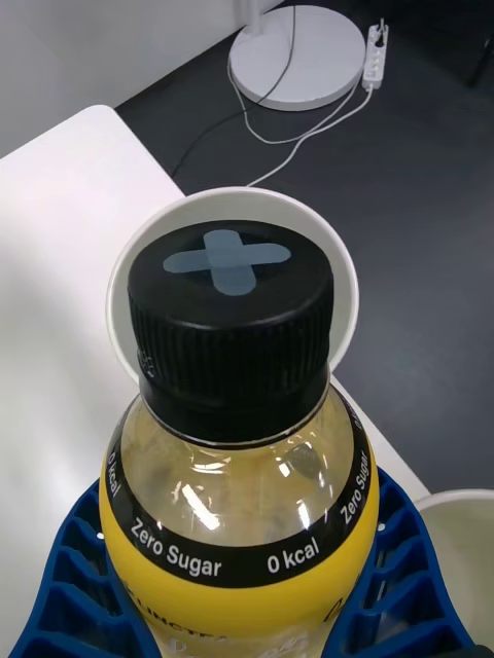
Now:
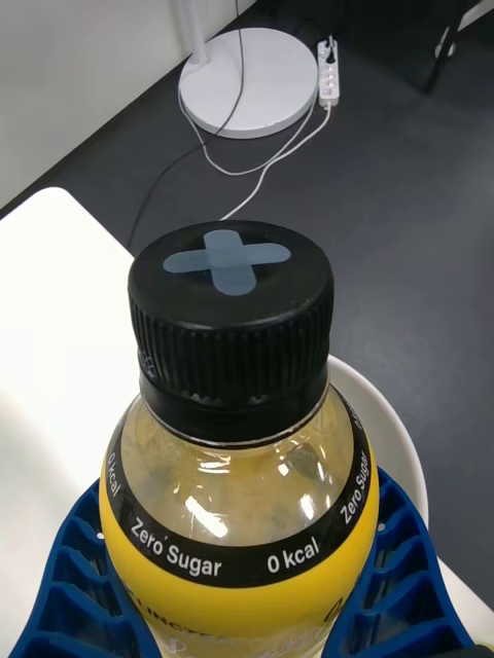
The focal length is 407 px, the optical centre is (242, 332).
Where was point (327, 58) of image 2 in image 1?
[376, 41]
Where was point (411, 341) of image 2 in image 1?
[414, 317]
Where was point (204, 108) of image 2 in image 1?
[250, 77]
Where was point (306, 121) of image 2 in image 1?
[346, 100]
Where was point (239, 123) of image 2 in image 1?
[281, 95]
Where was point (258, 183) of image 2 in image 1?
[291, 154]
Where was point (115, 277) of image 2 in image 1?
[145, 184]
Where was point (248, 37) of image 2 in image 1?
[302, 14]
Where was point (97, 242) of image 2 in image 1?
[134, 154]
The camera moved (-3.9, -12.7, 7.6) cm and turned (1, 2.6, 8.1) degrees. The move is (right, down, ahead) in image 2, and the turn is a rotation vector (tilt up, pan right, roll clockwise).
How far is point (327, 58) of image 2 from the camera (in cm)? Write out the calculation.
Match in image 1: (376, 41)
Lens distortion: too large to triangulate
Depth ≈ 164.1 cm
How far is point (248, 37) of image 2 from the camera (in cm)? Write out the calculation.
Match in image 1: (302, 14)
Lens distortion: too large to triangulate
Depth ≈ 172.0 cm
